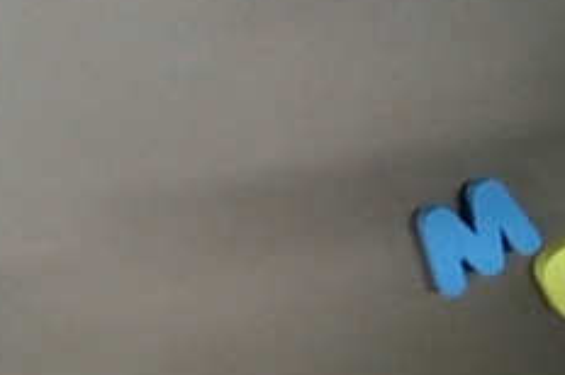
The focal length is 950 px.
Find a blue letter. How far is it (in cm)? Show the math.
Position in the image: (471, 237)
Edge pixels: (423, 261), (519, 208)
Size in the image = √((519 − 423)² + (261 − 208)²) = 110 px
Real size ≈ 3.7 cm
Depth = focal length × real size ÷ size in the image = 950 × 3.7 ÷ 110 = 32.0 cm
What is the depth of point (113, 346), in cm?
32.2
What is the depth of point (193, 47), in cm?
30.9
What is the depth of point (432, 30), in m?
0.316
